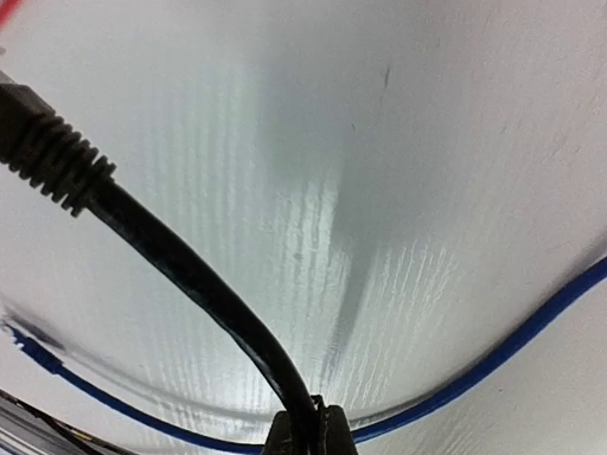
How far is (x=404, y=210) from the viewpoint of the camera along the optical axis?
0.109 metres

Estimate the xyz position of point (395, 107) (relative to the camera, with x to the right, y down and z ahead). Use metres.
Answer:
(0.023, -0.029, 0.095)

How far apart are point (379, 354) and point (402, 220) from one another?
0.055m

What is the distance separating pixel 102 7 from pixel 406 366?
0.154 meters

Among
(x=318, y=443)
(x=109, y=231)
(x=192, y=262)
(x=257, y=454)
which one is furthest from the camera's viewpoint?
(x=257, y=454)

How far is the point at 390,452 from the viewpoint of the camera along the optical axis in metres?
0.174

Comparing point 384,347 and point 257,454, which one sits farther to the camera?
point 257,454

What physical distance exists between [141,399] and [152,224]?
0.168m

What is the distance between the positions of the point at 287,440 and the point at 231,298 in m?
0.035

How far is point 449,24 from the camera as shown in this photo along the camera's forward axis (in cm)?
8.2

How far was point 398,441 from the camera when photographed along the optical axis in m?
0.168

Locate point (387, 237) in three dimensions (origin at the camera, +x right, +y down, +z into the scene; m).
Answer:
(0.024, 0.003, 0.114)

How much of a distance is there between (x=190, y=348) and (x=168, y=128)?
0.091 meters

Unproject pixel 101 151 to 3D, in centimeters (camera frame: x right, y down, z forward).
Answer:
(-6.3, -2.4, 11.6)

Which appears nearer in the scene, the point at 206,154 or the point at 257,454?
the point at 206,154

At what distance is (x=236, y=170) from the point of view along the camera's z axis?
11.2 centimetres

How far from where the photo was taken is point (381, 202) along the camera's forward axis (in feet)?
0.358

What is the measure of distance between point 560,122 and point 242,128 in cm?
8.4

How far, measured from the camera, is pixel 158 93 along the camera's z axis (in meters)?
0.103

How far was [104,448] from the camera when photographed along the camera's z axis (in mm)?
241

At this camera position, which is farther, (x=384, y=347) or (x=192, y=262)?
(x=384, y=347)

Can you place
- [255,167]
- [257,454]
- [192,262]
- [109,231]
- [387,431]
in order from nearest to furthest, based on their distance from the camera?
[192,262] < [255,167] < [109,231] < [387,431] < [257,454]

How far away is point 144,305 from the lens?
148mm
